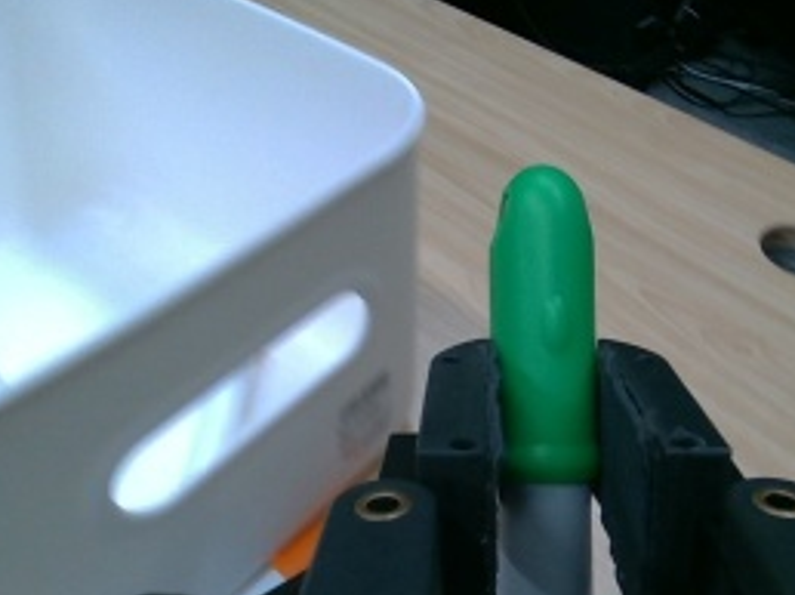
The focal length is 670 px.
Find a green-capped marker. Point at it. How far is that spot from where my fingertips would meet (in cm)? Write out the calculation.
Where the fingertips would meet: pixel (541, 387), depth ~ 11.2 cm
Green-capped marker: pixel (543, 340), depth ~ 9.8 cm
Ahead = object depth - fingertip depth = 9.8 - 11.2 = -1.4 cm
Right of the fingertips ~ -0.1 cm
Down from the fingertips ~ -0.8 cm
Distance = sqrt(ahead**2 + right**2 + down**2) = sqrt((-1.4)**2 + (-0.1)**2 + (-0.8)**2) = 1.6 cm
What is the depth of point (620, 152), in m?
0.453
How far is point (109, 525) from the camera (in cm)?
15.8
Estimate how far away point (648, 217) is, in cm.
40.7
